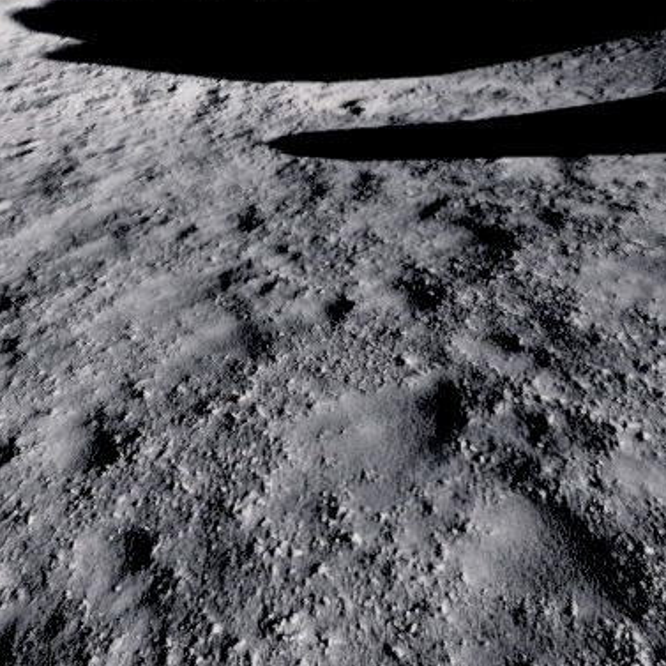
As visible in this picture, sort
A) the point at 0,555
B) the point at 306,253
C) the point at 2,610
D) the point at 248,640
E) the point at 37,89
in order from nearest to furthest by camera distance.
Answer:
the point at 248,640, the point at 2,610, the point at 0,555, the point at 306,253, the point at 37,89

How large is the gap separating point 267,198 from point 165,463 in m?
7.54

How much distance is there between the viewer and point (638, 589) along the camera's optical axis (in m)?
3.36

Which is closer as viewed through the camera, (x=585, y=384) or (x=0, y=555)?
(x=0, y=555)

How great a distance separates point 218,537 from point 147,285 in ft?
16.3

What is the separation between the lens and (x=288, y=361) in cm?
599

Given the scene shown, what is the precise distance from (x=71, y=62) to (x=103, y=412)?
70.1 feet

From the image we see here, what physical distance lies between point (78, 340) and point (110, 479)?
278 cm

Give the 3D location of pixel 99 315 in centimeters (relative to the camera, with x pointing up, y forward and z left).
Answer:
(21, 729, 309)

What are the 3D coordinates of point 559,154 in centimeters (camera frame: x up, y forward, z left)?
(341, 1228, -439)

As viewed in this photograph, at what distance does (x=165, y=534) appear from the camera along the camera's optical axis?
156 inches

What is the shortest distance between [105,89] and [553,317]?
1849 cm

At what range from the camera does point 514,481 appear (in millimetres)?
4220

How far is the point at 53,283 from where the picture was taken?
8.28m

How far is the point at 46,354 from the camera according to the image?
6.50 meters

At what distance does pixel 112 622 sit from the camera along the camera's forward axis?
3336 mm

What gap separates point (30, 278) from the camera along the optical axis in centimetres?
851

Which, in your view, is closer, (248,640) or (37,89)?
(248,640)

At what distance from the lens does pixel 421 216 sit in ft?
32.2

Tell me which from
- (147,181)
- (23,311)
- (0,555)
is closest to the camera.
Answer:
(0,555)

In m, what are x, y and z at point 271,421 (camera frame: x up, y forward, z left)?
(-0.83, 5.08, 0.58)

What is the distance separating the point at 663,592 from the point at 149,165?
13.1 meters

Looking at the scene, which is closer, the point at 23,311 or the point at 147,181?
the point at 23,311
